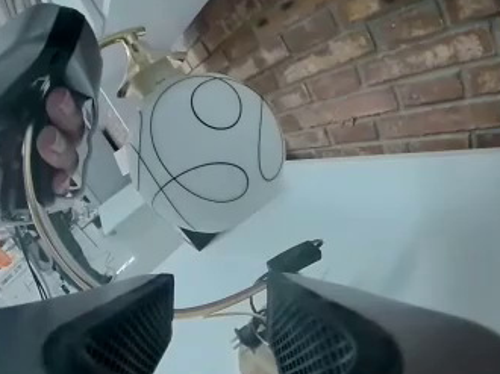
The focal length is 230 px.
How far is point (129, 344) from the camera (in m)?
0.064
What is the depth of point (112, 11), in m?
0.281
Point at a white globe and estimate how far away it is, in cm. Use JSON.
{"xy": [206, 147], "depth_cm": 14.1}
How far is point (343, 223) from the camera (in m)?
0.398
